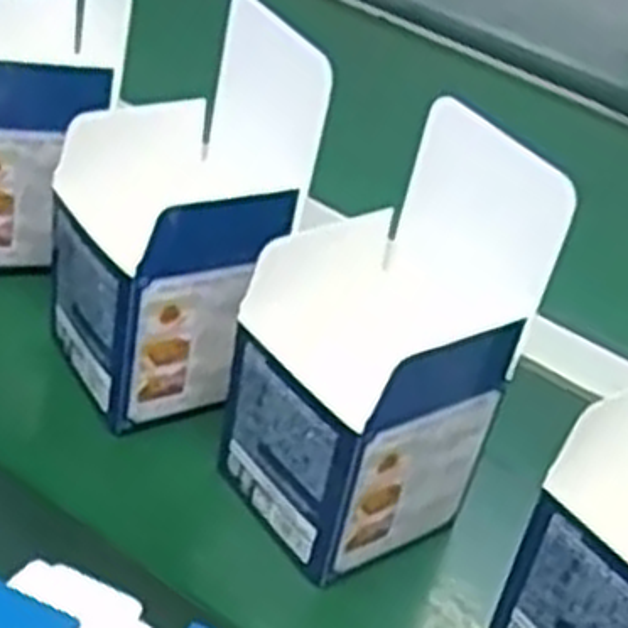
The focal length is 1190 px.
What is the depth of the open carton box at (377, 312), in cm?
50.6
